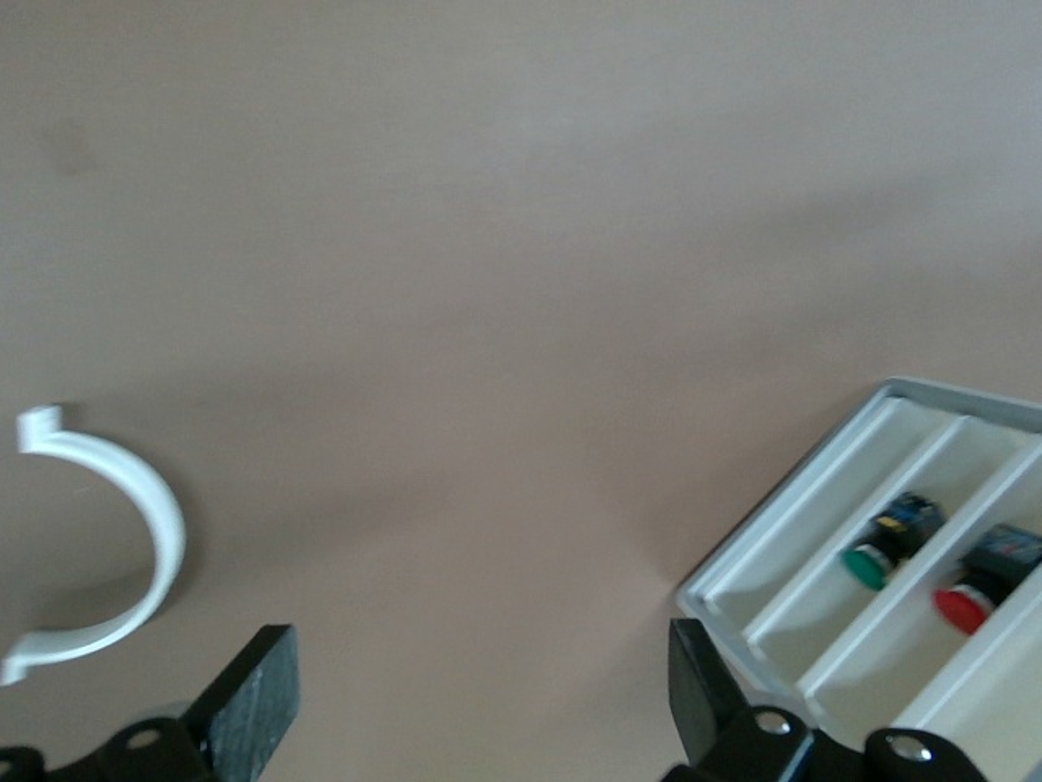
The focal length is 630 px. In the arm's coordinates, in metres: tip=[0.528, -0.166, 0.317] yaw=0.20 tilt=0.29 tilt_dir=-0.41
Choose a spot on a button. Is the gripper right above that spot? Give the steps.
Button: pixel (966, 606)
Going straight down, the gripper lands at: (408, 377)
Error right in the picture ~ 0.340 m
Error up in the picture ~ -0.137 m
Picture right, in the arm's axes = (cos(yaw), sin(yaw)) = (cos(0.20), sin(0.20)) = (0.980, 0.199)
Picture up, in the arm's axes = (-sin(yaw), cos(yaw)) = (-0.199, 0.980)
Move = error right * picture right + error up * picture up = 0.340 * (0.980, 0.199) + (-0.137) * (-0.199, 0.980) = (0.360, -0.067) m
Target = tip + move = (0.528, -0.166) + (0.360, -0.067) = (0.888, -0.233) m
Length of the move = sqrt(0.360**2 + (-0.067)**2) = 0.366 m
Lined up (within 0.02 m)? 0.366 >= 0.02, so no
